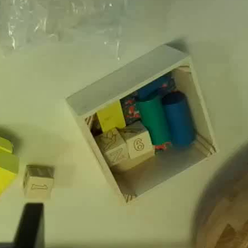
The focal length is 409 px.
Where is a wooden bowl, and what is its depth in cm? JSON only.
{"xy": [234, 220], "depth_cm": 45.4}
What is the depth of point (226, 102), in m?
0.523
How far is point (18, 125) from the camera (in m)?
0.468
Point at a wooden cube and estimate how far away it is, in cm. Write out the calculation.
Position in the image: (39, 182)
Edge pixels: (23, 182), (53, 184)
Span in pixels = √((53 - 23)² + (184 - 182)²) = 30 px
Real span ≈ 3.6 cm
Depth = focal length · real span / span in pixels = 409 · 3.6 / 30 = 49.1 cm
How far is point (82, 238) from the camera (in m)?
0.574
